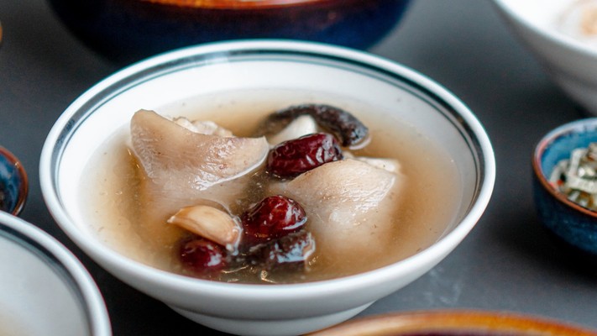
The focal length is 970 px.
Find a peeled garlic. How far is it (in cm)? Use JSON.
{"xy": [208, 224], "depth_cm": 31.3}
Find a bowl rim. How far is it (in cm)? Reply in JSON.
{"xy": [278, 288], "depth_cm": 27.1}
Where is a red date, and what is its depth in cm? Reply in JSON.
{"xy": [302, 154], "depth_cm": 34.1}
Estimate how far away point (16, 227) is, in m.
0.283
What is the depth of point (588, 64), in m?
0.389
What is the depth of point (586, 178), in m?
0.359
